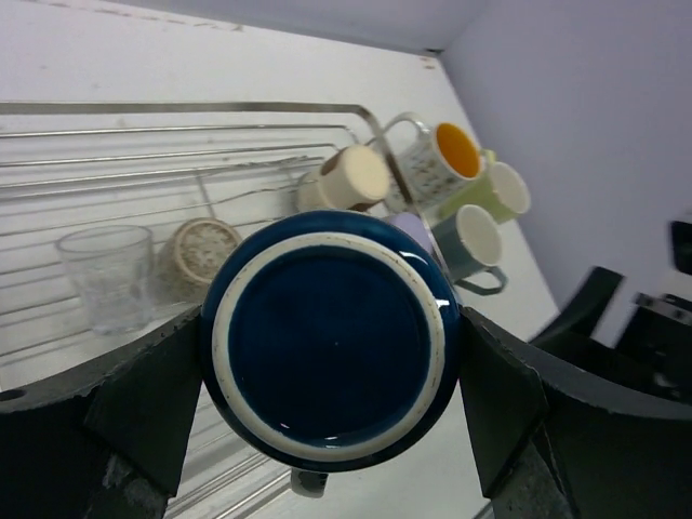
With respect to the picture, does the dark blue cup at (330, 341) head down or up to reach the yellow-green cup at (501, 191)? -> up
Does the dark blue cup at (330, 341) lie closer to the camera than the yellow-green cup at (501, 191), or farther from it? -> closer
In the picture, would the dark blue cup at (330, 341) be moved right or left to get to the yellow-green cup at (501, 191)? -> right
